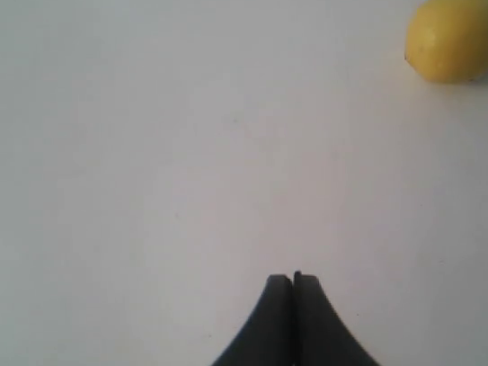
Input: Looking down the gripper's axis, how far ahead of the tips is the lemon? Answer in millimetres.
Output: about 171 mm
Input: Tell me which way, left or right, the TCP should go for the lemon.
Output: right
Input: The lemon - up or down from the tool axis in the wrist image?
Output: up
